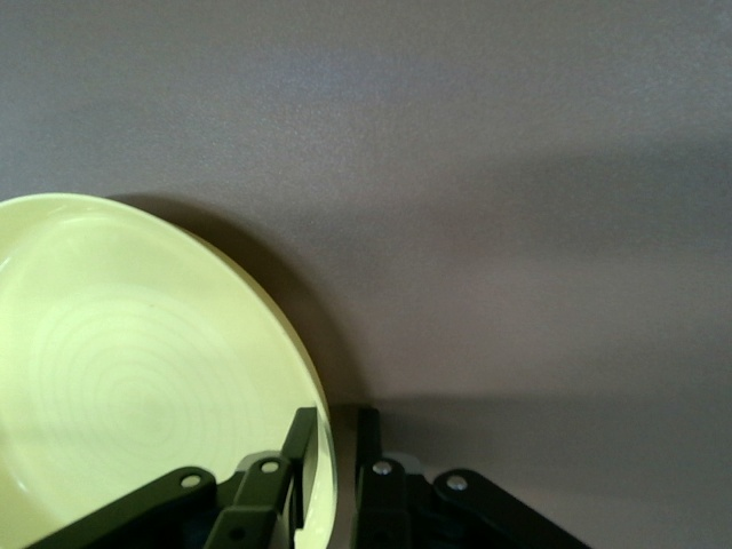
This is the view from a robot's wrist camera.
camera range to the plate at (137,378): 0.174 meters
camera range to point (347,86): 0.132 meters
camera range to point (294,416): 0.150 meters
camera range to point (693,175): 0.117 meters
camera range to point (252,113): 0.141 meters
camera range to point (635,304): 0.128 meters
